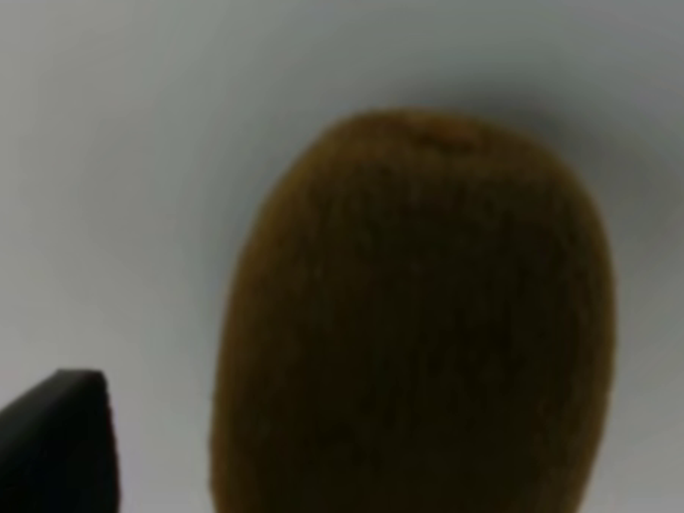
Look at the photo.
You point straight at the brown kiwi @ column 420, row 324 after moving 0.5 centimeters to the left and 1.2 centimeters up.
